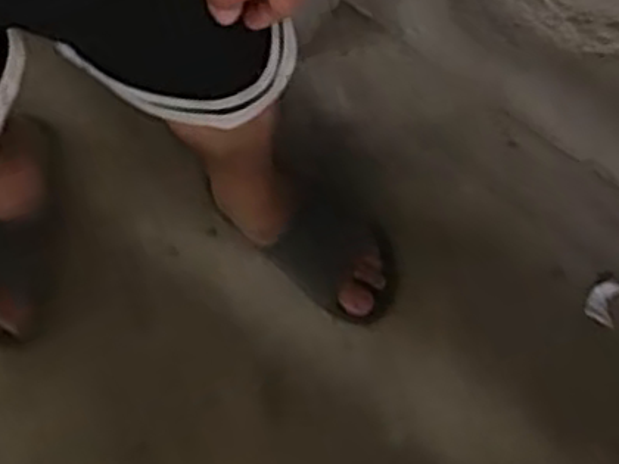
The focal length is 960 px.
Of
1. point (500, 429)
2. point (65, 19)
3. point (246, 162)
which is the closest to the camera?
point (65, 19)

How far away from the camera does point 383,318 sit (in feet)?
3.733

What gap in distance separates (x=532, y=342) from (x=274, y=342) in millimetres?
306

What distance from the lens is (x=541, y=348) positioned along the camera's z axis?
111.7 centimetres

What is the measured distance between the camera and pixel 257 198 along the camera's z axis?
3.509ft

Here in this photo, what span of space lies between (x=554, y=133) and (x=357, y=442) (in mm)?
444

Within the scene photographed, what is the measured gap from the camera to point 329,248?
1143 millimetres

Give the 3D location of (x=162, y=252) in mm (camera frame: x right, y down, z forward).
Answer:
(-175, 24, 1172)

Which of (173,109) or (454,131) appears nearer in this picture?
(173,109)

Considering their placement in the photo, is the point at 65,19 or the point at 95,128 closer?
the point at 65,19

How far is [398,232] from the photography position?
45.67 inches

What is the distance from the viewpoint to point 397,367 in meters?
1.128

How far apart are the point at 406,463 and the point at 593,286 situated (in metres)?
0.307

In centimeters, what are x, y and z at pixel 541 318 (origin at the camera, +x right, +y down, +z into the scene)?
(27.7, 10.4, 112.7)

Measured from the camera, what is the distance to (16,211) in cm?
116.4

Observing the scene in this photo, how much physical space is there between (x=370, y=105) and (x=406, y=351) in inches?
12.24

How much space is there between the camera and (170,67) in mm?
727

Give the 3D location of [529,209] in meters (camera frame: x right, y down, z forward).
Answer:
(0.272, -0.027, 1.163)

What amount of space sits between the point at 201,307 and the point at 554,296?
0.424 m

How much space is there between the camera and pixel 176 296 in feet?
3.815

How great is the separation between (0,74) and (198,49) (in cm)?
17.7

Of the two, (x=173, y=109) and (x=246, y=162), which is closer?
(x=173, y=109)

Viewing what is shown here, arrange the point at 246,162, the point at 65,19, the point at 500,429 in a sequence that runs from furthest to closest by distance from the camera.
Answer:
the point at 500,429, the point at 246,162, the point at 65,19
